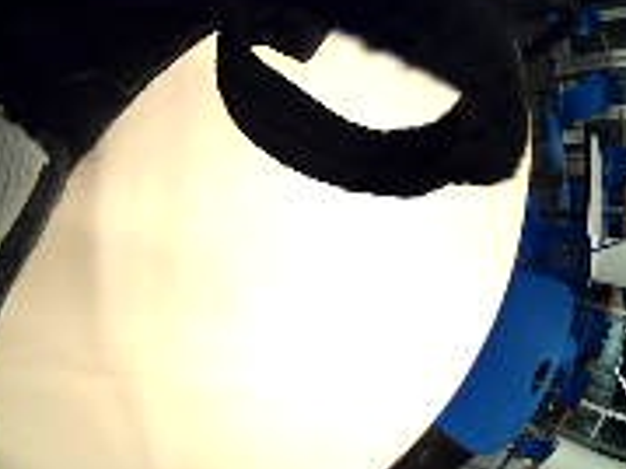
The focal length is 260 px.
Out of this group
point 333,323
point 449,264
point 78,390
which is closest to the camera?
point 78,390

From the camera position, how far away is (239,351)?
0.140 meters

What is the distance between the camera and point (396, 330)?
0.697 ft

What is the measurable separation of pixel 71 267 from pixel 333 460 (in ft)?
0.875

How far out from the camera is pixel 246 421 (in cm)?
14.7

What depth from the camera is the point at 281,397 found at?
0.523 feet

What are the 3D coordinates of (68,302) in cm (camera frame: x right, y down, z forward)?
(-11.5, 3.3, 8.9)

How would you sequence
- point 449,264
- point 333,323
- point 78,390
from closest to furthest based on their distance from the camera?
point 78,390, point 333,323, point 449,264

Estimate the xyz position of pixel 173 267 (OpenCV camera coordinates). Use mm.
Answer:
(-68, 16, 116)

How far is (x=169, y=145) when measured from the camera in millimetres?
110

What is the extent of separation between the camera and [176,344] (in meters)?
0.120

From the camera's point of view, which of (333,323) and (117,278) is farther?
(333,323)

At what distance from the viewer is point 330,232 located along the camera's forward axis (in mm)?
164

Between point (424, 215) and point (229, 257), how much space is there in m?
0.161

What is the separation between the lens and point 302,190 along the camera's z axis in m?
0.150

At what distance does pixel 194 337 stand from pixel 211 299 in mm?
24

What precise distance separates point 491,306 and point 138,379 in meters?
0.395

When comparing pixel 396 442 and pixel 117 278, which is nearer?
pixel 117 278

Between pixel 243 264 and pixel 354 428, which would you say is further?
pixel 354 428

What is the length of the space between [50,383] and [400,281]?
243mm

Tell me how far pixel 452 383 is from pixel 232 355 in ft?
1.003

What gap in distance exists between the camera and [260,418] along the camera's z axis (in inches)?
5.99

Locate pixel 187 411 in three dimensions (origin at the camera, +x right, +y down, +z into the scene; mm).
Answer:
(-71, 106, 125)
